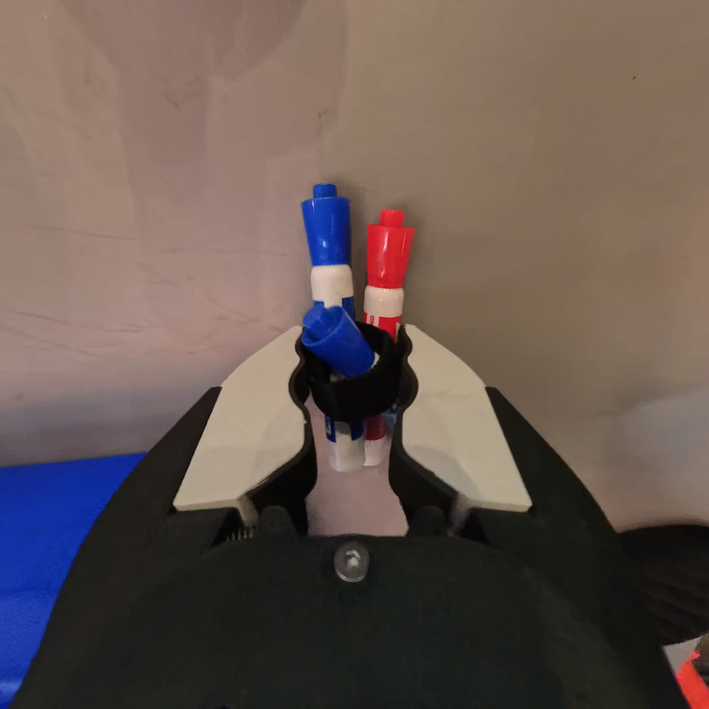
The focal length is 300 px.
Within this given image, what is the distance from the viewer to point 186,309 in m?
0.14

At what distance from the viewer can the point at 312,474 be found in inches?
2.94

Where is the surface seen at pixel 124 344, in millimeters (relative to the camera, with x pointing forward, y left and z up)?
(148, 114, 5)

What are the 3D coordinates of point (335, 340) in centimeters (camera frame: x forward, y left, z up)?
(9.8, 0.6, 0.5)

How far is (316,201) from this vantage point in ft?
0.34

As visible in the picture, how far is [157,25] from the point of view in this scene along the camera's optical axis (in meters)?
0.10

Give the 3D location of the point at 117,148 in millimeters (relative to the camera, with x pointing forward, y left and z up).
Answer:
(114, 91, 79)

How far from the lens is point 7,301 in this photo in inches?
5.47

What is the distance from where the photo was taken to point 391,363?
11.1cm

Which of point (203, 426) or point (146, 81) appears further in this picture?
point (146, 81)

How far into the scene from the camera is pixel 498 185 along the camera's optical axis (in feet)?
0.39

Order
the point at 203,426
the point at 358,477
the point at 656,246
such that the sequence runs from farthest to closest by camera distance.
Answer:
1. the point at 358,477
2. the point at 656,246
3. the point at 203,426

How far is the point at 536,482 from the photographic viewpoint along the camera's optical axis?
0.212ft

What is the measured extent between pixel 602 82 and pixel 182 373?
0.695ft

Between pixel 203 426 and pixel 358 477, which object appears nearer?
pixel 203 426

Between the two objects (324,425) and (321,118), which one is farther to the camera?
(324,425)

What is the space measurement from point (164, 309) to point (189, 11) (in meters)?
0.11

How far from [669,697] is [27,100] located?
0.22 meters

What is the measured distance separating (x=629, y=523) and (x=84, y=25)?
14.55 inches

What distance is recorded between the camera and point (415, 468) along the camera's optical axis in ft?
0.22

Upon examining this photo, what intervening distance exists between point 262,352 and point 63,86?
0.12 metres

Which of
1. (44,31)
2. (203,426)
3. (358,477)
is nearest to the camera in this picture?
(203,426)

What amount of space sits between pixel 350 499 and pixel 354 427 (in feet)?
0.29
